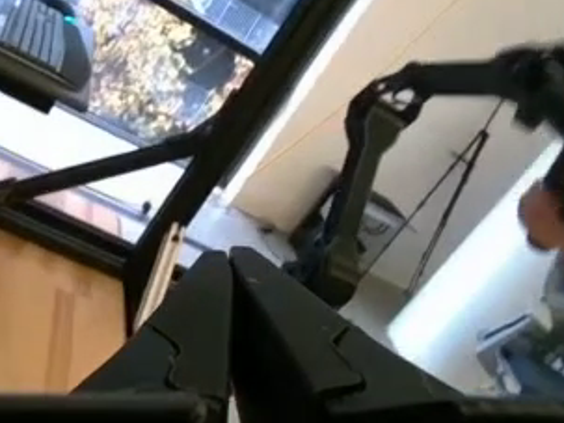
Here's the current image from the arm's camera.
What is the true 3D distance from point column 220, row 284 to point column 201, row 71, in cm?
340.2

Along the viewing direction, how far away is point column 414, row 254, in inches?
159.9

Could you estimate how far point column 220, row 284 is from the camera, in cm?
9.0

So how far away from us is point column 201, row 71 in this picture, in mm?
3365

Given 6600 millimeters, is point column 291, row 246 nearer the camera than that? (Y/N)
Y.

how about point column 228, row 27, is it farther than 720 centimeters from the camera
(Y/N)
N.

